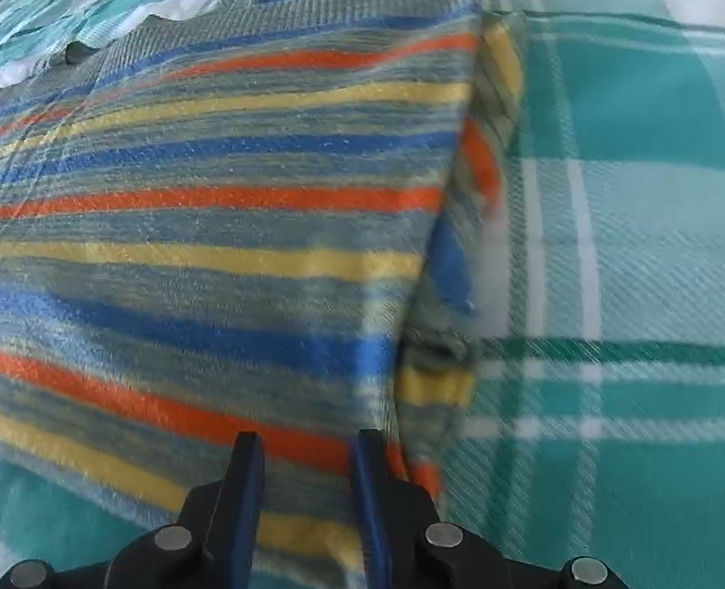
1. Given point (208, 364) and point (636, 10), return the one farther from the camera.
Point (636, 10).
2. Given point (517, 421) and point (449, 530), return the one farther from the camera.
Point (517, 421).
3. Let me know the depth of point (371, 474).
93 mm.
